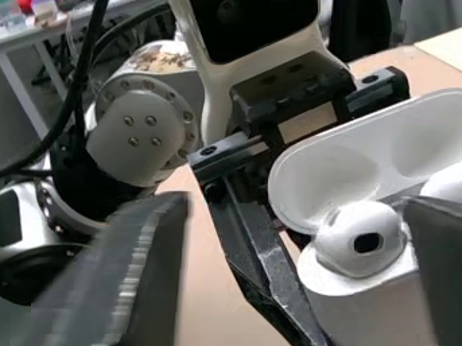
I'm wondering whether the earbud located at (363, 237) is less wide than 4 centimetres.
yep
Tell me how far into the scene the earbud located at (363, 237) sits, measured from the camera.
110 millimetres
